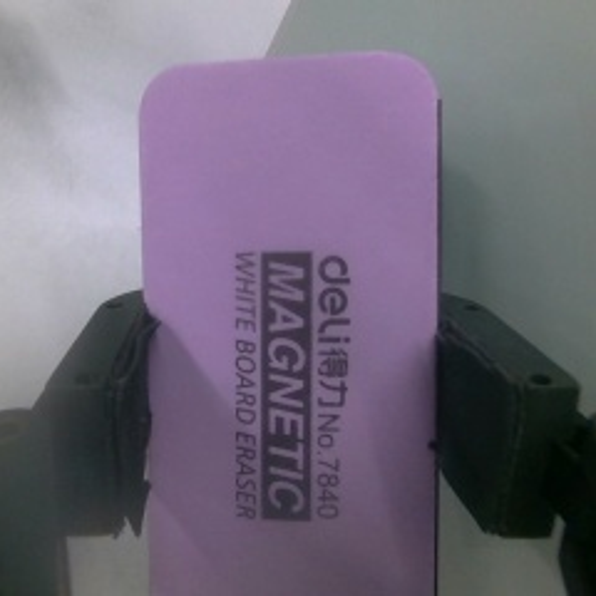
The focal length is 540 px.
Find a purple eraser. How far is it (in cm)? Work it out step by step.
Position in the image: (291, 142)
Endpoints: (162, 325), (435, 325)
Span in pixels = 435 - 162 = 273 px
Actual span ~ 4.1 cm
Depth = focal length * actual span / span in pixels = 540 * 4.1 / 273 = 8.1 cm
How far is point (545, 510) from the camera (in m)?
0.07
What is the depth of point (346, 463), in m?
0.08
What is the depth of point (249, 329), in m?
0.08
